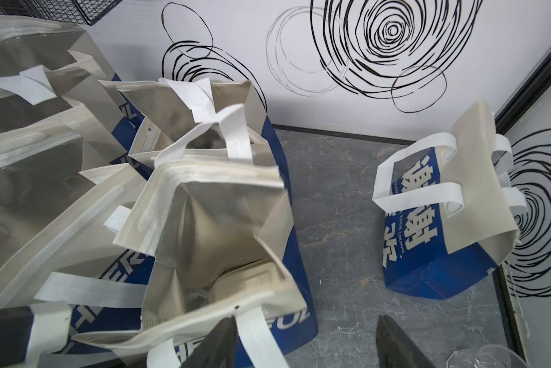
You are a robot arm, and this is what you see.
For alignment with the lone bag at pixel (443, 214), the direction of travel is right.
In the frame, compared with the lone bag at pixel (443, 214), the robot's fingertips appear lower.
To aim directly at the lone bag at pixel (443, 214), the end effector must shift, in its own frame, down.
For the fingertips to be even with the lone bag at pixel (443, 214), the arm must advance 196 mm.
